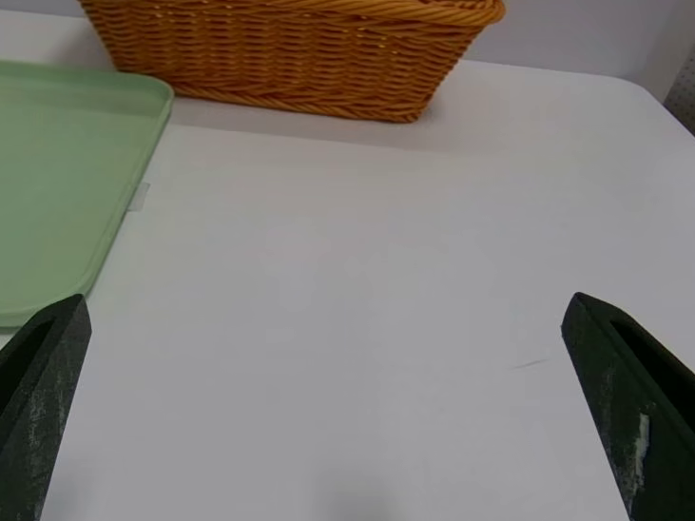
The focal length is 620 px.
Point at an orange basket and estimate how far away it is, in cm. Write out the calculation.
Pixel: (336, 54)
Opposite edges: (112, 58), (459, 58)
Apparent span = 459 − 112 = 347 px
Actual span ≈ 23.9 cm
Distance = focal length × actual span / apparent span = 620 × 23.9 / 347 = 42.7 cm
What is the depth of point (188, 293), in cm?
28.3
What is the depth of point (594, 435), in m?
0.24
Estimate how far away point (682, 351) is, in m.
0.28
